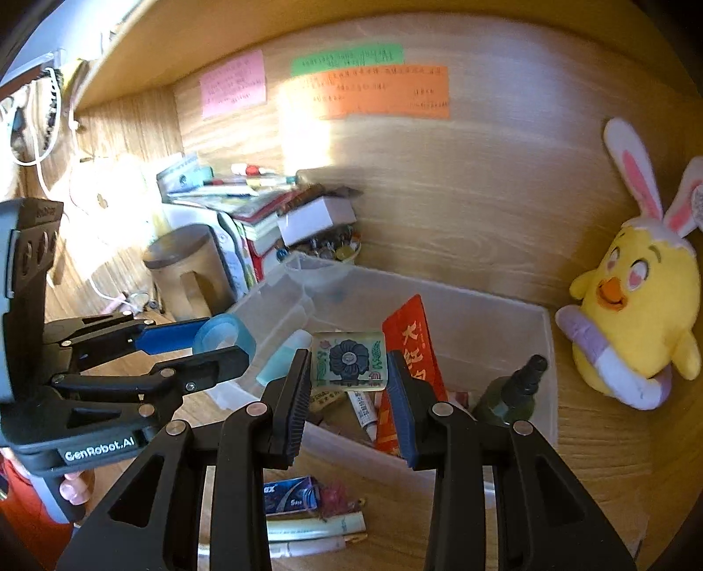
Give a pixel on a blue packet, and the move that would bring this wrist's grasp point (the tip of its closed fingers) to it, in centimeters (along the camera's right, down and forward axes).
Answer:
(288,494), offset (-4.3, 10.9, 2.4)

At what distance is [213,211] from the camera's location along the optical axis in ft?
0.858

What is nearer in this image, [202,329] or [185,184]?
[202,329]

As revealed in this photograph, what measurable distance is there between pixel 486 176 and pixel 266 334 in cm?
29.0

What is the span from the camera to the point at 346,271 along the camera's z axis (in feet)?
0.863

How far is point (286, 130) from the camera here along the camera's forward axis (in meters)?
0.316

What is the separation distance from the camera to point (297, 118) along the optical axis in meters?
0.300

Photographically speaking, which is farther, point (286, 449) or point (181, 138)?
point (181, 138)

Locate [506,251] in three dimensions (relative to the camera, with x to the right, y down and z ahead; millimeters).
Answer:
(194, -49, 288)

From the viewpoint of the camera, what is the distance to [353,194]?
33.6 cm

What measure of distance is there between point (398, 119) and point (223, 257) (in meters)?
0.267

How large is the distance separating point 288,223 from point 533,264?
0.999ft

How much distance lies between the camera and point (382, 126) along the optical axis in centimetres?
26.9

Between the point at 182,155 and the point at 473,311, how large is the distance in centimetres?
54.6

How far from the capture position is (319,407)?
20.8 centimetres

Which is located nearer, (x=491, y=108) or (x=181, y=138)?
(x=491, y=108)

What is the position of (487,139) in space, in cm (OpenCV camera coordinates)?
(14.9, -16.2, 22.6)

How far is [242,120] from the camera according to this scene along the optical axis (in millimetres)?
328
